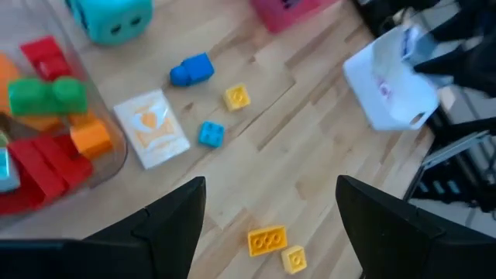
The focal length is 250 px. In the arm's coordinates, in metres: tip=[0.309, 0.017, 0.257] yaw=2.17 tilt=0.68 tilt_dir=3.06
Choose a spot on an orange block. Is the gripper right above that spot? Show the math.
Orange block: pixel (90, 136)
Going straight down, the gripper lands at: (170, 184)
Error right in the image ≈ -0.094 m
Error up in the image ≈ 0.050 m
Image right, in the arm's axes = (cos(yaw), sin(yaw)) = (cos(2.17), sin(2.17)) = (-0.564, 0.826)
Image up, in the arm's axes = (-sin(yaw), cos(yaw)) = (-0.826, -0.564)
Move = error right × image right + error up × image up = -0.094 × (-0.564, 0.826) + 0.050 × (-0.826, -0.564) = (0.012, -0.106) m
Goal = tip + move = (0.309, 0.017) + (0.012, -0.106) = (0.321, -0.089) m
Distance to move = √(0.012² + (-0.106)²) = 0.107 m
Lined up (within 0.02 m)? 0.107 ≥ 0.02, so no
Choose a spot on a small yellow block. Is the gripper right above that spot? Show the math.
Small yellow block: pixel (293, 254)
Going straight down, the gripper lands at: (170, 184)
Error right in the image ≈ 0.193 m
Error up in the image ≈ -0.113 m
Image right, in the arm's axes = (cos(yaw), sin(yaw)) = (cos(2.17), sin(2.17)) = (-0.564, 0.826)
Image up, in the arm's axes = (-sin(yaw), cos(yaw)) = (-0.826, -0.564)
Move = error right × image right + error up × image up = 0.193 × (-0.564, 0.826) + (-0.113) × (-0.826, -0.564) = (-0.016, 0.223) m
Goal = tip + move = (0.309, 0.017) + (-0.016, 0.223) = (0.293, 0.240) m
Distance to move = √((-0.016)² + 0.223²) = 0.224 m
Lined up (within 0.02 m)? 0.224 ≥ 0.02, so no
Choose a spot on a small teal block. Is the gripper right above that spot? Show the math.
Small teal block: pixel (211, 138)
Going straight down, the gripper lands at: (170, 184)
Error right in the image ≈ 0.051 m
Error up in the image ≈ 0.066 m
Image right, in the arm's axes = (cos(yaw), sin(yaw)) = (cos(2.17), sin(2.17)) = (-0.564, 0.826)
Image up, in the arm's axes = (-sin(yaw), cos(yaw)) = (-0.826, -0.564)
Move = error right × image right + error up × image up = 0.051 × (-0.564, 0.826) + 0.066 × (-0.826, -0.564) = (-0.083, 0.005) m
Goal = tip + move = (0.309, 0.017) + (-0.083, 0.005) = (0.226, 0.022) m
Distance to move = √((-0.083)² + 0.005²) = 0.083 m
Lined up (within 0.02 m)? 0.083 ≥ 0.02, so no
